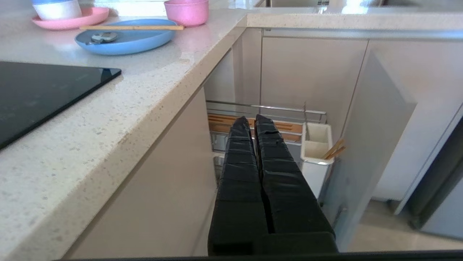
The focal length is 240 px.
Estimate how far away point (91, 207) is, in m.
0.205
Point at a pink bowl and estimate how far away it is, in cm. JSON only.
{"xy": [187, 12], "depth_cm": 56.3}
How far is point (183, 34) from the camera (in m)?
0.539
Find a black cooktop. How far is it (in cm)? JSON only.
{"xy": [42, 88], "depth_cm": 31.5}
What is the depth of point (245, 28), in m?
0.708
